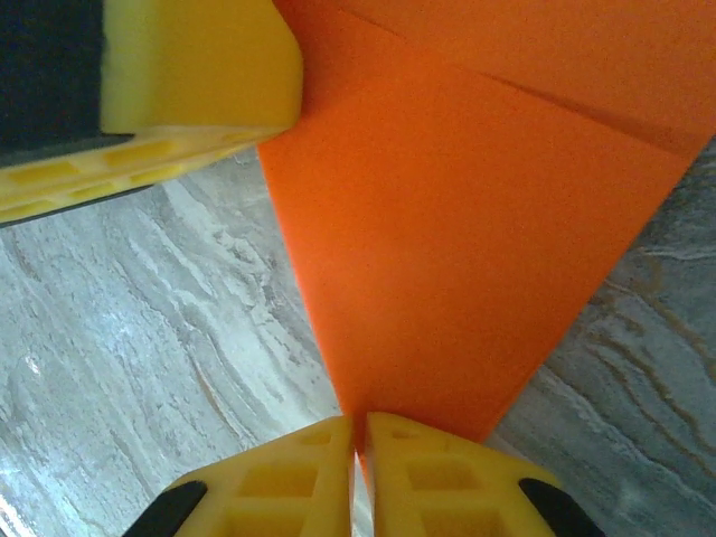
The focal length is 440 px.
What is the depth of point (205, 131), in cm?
6.2
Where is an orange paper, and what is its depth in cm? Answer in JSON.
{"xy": [455, 207], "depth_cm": 7.1}
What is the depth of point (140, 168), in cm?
7.0
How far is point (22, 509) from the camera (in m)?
0.21
